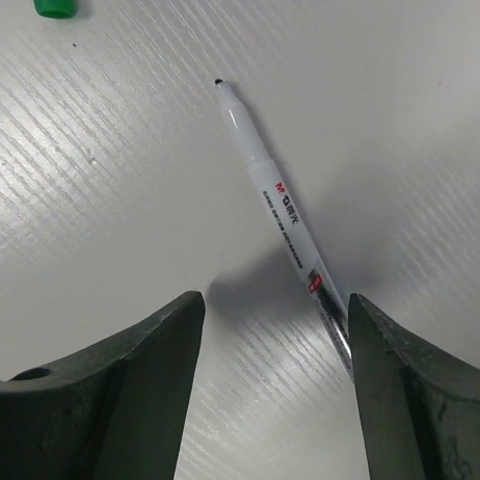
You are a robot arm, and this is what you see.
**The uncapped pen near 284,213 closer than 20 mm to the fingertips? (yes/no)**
no

